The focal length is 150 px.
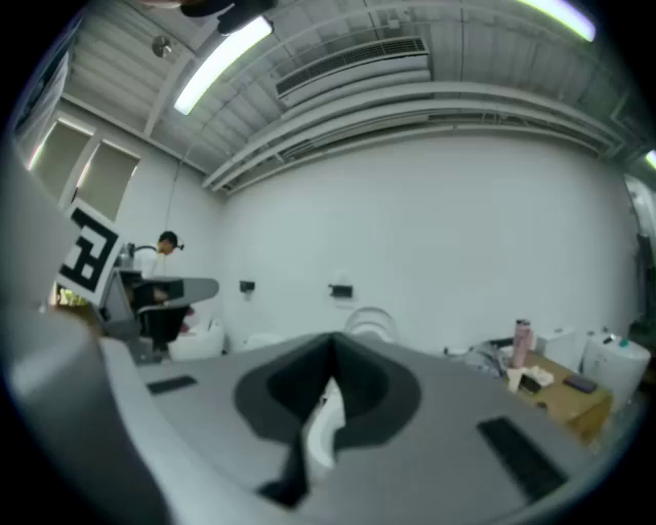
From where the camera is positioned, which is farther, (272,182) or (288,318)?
(272,182)

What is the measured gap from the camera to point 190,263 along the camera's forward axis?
1.738 m

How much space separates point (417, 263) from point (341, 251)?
0.591 metres

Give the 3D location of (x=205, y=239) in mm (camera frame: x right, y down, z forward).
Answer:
(-1990, -301, 2016)

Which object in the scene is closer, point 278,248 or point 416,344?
point 416,344

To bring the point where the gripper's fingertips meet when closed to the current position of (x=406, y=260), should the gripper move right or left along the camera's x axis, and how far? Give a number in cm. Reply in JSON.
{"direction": "right", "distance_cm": 54.3}

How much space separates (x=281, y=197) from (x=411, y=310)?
1.757m

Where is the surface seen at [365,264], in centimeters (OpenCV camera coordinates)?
(25.8, 4.2, 116.6)

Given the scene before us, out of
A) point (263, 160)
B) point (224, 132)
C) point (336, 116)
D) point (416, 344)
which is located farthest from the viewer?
point (263, 160)

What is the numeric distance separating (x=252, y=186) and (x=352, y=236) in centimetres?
187.0

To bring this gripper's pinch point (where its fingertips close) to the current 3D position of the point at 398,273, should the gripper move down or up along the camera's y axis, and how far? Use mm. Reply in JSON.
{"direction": "down", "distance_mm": 53}

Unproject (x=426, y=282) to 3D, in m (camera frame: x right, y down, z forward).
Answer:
(0.655, 0.165, 0.958)

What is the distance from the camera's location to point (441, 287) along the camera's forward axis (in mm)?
910

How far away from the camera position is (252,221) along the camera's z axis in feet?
6.128

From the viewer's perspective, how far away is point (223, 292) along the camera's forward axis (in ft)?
6.115

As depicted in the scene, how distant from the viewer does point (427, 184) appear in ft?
3.505

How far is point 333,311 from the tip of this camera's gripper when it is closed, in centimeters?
114.8

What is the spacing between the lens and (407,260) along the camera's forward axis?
1042 mm

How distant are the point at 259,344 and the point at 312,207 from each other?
1320 mm

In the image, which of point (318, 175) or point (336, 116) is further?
point (318, 175)

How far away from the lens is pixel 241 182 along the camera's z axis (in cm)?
224.3

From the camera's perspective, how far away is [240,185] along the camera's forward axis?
83.07 inches

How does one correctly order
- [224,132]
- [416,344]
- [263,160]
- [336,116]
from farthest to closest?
1. [263,160]
2. [224,132]
3. [336,116]
4. [416,344]

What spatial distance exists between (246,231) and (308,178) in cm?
106.0

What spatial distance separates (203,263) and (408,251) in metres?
2.658

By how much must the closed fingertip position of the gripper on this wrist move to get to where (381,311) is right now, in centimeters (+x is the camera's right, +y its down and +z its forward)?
(31.0, 26.7, 77.6)

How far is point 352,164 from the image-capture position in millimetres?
1400
